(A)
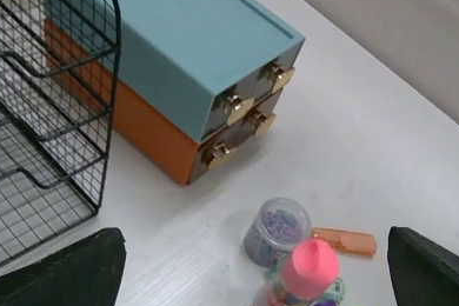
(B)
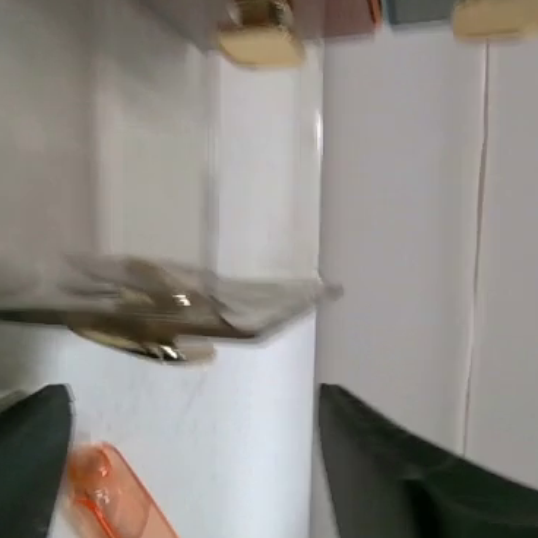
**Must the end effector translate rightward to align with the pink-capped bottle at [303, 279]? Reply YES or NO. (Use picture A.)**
YES.

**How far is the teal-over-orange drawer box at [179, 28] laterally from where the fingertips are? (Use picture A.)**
0.083 m to the left.

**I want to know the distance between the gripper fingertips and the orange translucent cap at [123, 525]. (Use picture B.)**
Around 0.056 m.

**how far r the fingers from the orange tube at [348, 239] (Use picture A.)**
Around 0.411 m.

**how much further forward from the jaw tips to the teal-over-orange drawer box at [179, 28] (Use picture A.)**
Around 0.325 m.

